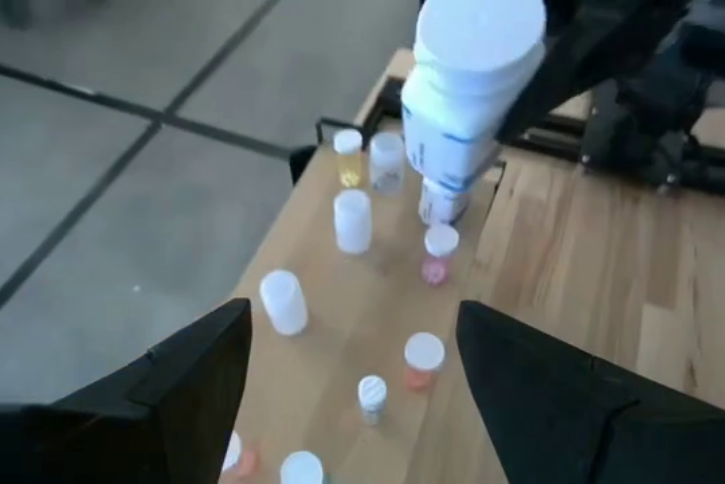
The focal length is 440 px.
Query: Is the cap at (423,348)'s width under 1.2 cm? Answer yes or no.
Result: No.
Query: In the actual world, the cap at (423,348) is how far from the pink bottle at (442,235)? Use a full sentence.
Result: A string stretched from the cap at (423,348) to the pink bottle at (442,235) would measure 9.6 cm.
